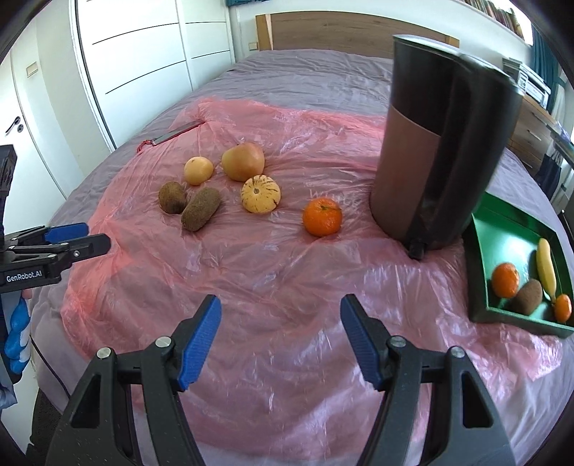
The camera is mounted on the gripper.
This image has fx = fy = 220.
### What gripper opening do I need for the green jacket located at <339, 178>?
no green jacket in view

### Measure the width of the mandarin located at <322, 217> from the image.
48 millimetres

